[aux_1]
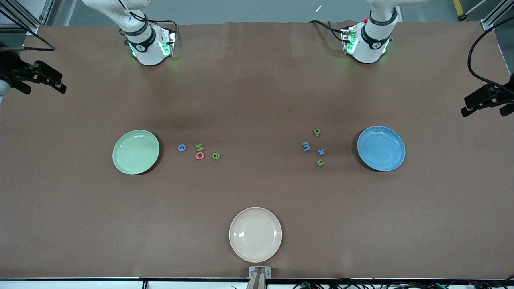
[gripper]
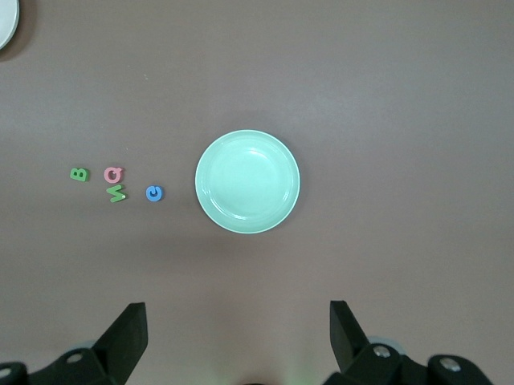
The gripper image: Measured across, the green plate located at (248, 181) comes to 19.7 centimetres.
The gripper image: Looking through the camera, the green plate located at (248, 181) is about 60.9 centimetres away.
